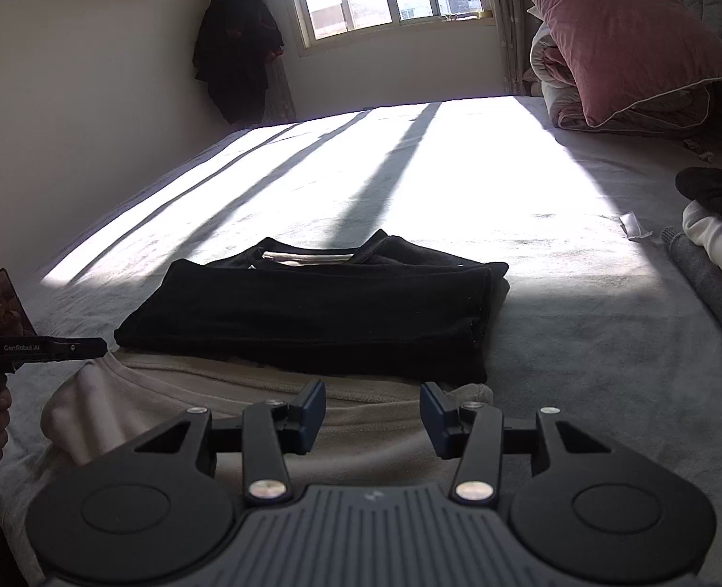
Query: which one closer to camera, the surface at (149, 152) or the surface at (537, 140)?
Result: The surface at (537, 140).
Query: What depth would a depth sensor at the camera report for the surface at (549, 31)? Round it.
Result: About 0.58 m.
Query: What's the range from the camera to the surface at (306, 94)? Round it.
Result: About 2.34 m.
Query: In the actual world, the surface at (549, 31) is how far from the surface at (149, 152)? Round it.
Result: About 2.08 m.
Query: Depth reading at the surface at (214, 400)? Round it.
Result: About 0.21 m.
Query: depth of the surface at (247, 278)
Round it.
Result: About 0.35 m.
Query: what's the real distance the surface at (537, 140) to the surface at (247, 278)
Round it.
Result: About 0.61 m.
Query: I need to know if the surface at (191, 122) is closer than 2.7 m to the camera. (Y/N)
Result: Y.
